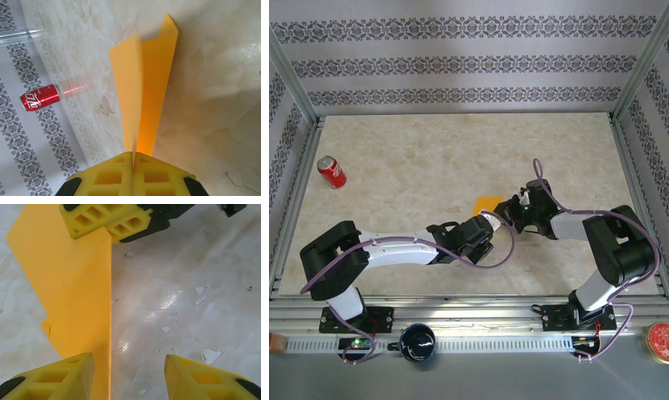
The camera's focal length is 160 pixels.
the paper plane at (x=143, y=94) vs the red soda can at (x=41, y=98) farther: the red soda can
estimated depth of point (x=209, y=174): 3.9 inches
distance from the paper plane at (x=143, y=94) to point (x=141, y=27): 1.7 inches
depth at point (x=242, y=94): 2.6 inches
